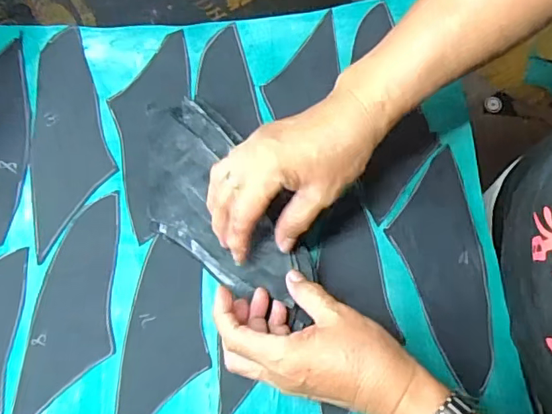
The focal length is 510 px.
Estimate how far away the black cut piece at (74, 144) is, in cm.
45.6
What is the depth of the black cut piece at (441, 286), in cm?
43.0
